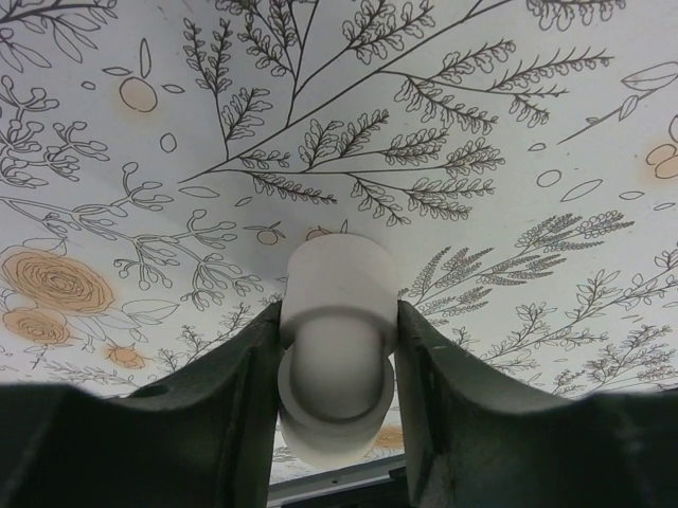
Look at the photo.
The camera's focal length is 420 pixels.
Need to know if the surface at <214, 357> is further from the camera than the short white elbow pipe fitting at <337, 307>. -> No.
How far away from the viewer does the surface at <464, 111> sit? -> 10.2 centimetres.
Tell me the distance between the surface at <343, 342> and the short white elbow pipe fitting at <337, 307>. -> 1.0 centimetres.
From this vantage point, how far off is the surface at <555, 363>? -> 18.9 centimetres.
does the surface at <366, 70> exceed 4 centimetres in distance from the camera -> Yes.
